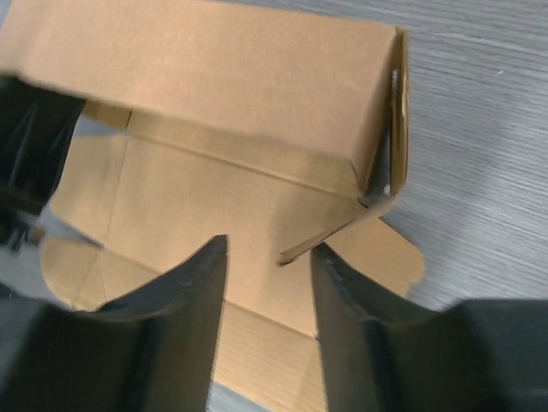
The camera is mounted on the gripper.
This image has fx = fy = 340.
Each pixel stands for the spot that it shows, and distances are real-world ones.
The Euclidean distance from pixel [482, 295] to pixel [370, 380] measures 0.153 m.
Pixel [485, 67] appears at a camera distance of 0.177 m.
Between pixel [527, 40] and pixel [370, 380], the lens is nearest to pixel [370, 380].
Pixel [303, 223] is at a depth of 0.210 m.
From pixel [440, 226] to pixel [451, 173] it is 0.030 m.
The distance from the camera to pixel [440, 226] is 0.187 m.
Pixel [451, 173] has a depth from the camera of 0.184 m.
